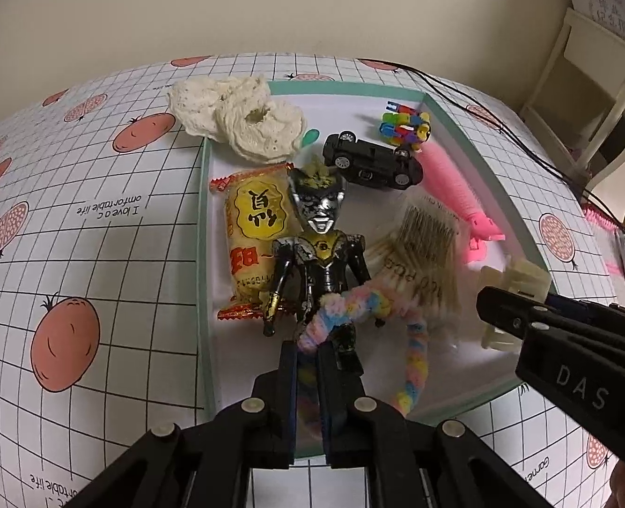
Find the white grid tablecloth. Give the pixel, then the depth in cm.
(70,245), 16.6 cm
